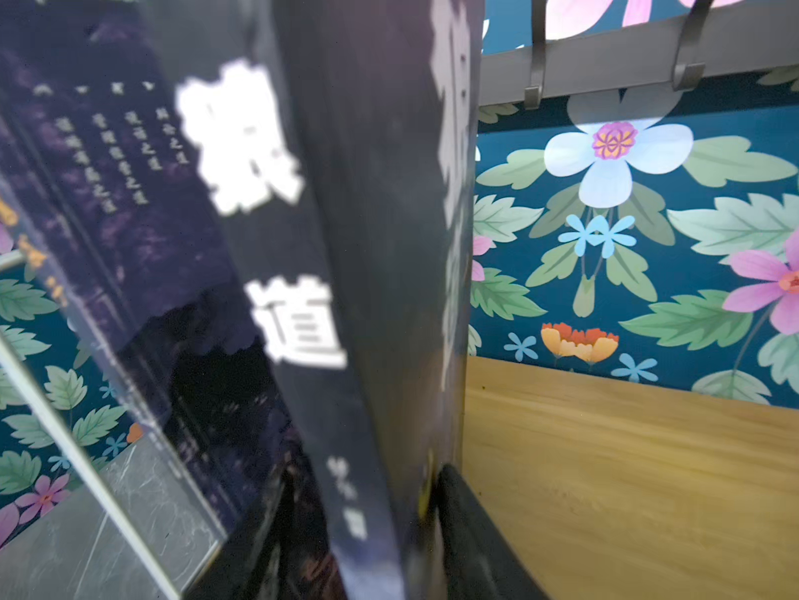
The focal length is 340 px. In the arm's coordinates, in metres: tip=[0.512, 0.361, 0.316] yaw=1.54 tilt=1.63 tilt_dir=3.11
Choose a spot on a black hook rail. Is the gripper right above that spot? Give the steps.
Black hook rail: at (586, 57)
Going straight down, the gripper lands: below the picture
Error right in the picture ≈ 0.158 m
Error up in the picture ≈ 0.180 m
Picture right, in the arm's axes = (cos(yaw), sin(yaw)) = (cos(1.54), sin(1.54)) = (0.031, 1.000)
Picture up, in the arm's axes = (-sin(yaw), cos(yaw)) = (-1.000, 0.031)
Move = error right × picture right + error up × picture up = 0.158 × (0.031, 1.000) + 0.180 × (-1.000, 0.031) = (-0.175, 0.164) m
Goal = tip + move = (0.512, 0.361) + (-0.175, 0.164) = (0.337, 0.525) m
Distance to move = √((-0.175)² + 0.164²) = 0.240 m
Lined up (within 0.02 m)? 0.240 ≥ 0.02, so no
